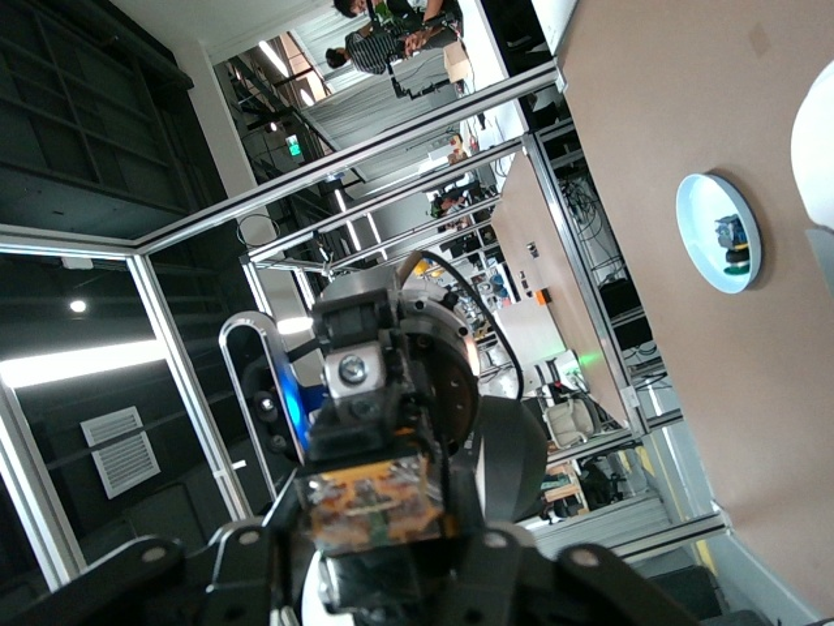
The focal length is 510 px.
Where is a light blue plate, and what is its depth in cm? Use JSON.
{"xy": [708, 198], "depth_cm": 71.7}
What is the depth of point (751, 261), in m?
0.661
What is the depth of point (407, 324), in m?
0.283
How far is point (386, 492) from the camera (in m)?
0.127
